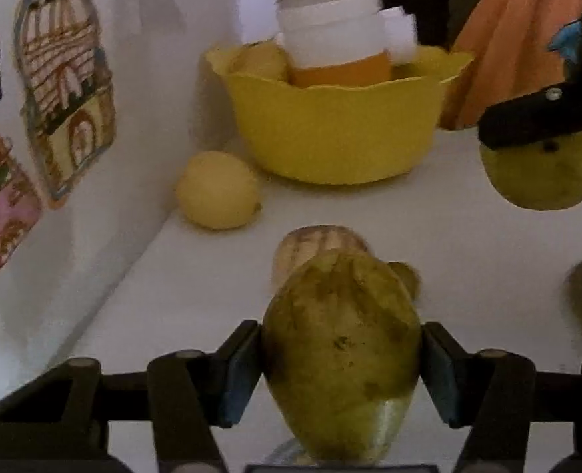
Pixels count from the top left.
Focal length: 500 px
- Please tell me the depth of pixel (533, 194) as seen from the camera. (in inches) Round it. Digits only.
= 7
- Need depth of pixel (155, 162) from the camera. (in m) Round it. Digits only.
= 0.33
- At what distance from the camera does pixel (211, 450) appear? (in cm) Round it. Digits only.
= 7
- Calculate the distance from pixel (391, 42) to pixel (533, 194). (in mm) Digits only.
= 268
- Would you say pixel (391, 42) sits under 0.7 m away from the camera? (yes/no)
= Yes.
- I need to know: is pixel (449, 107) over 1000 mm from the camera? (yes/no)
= No.
